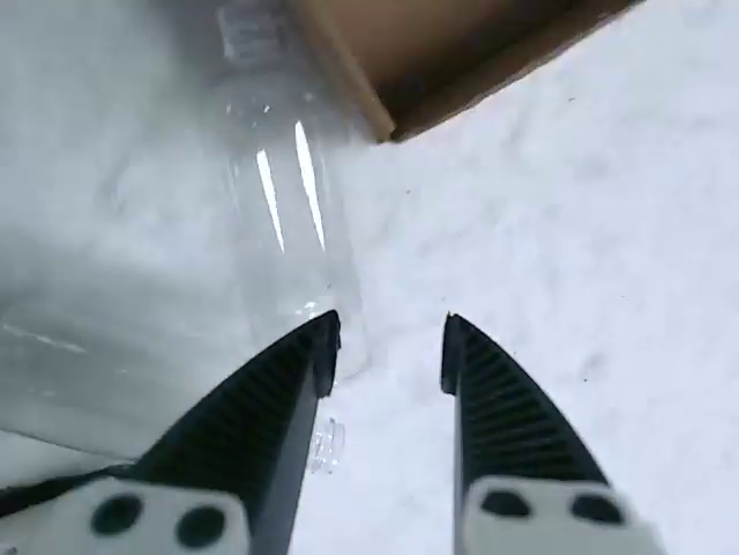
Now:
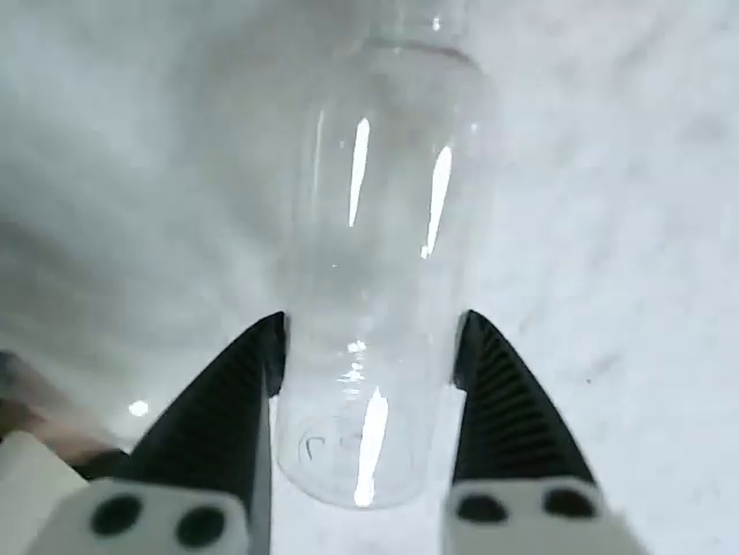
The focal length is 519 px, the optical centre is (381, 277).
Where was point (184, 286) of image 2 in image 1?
hidden
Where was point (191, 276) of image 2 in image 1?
hidden
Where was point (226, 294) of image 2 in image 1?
hidden
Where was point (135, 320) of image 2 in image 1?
hidden
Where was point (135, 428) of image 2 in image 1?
hidden
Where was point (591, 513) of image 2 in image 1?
on the gripper
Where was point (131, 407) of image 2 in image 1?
hidden
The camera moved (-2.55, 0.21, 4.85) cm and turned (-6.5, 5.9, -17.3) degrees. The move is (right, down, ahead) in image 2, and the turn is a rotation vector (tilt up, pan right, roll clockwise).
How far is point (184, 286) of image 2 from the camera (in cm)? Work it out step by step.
In image 1: hidden, so can't triangulate
Depth by eye ≈ 16.1 cm
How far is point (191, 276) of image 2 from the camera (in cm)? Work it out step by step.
In image 1: hidden, so can't triangulate
Depth by eye ≈ 16.0 cm
